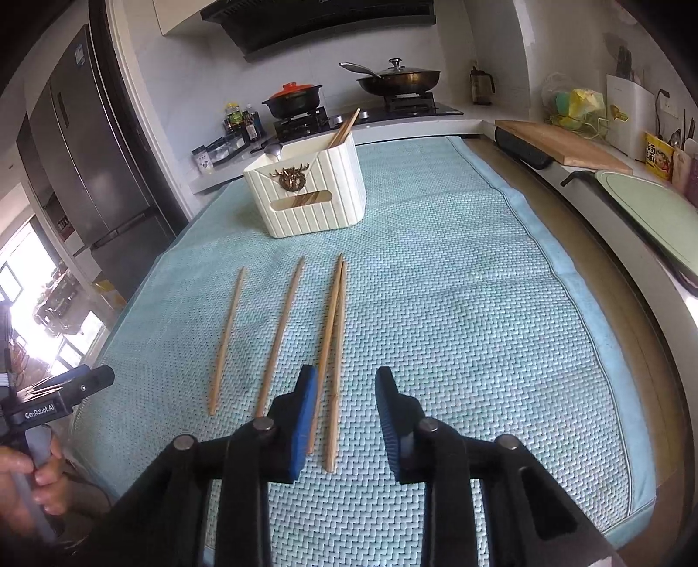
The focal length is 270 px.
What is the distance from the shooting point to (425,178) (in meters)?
0.476

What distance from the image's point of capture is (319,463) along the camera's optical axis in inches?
7.05

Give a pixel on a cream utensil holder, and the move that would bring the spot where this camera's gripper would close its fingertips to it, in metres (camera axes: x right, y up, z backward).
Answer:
(309, 192), offset (-0.051, 0.193, -0.230)

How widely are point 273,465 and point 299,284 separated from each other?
0.277 m

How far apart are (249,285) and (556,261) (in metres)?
0.413

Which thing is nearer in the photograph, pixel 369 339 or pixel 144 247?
pixel 369 339

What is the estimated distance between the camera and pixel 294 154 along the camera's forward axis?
0.427 metres

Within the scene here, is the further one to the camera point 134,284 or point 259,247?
point 134,284

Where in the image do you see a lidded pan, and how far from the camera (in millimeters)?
(397, 78), 663 millimeters

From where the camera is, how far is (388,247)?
340 mm

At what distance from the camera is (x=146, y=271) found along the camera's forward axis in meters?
1.135

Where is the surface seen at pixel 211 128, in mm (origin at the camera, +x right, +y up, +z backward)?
(-615, 801, -934)

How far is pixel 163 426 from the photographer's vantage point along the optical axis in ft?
0.738

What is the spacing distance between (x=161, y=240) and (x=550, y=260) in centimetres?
131.2

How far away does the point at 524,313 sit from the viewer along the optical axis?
0.222 meters

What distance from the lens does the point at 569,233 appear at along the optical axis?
0.913 ft

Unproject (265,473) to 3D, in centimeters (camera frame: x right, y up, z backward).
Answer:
(-2.2, -4.7, -6.1)

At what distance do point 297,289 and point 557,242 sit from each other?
0.358m

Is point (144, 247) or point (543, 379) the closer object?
point (543, 379)

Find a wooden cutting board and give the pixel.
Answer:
(562, 145)
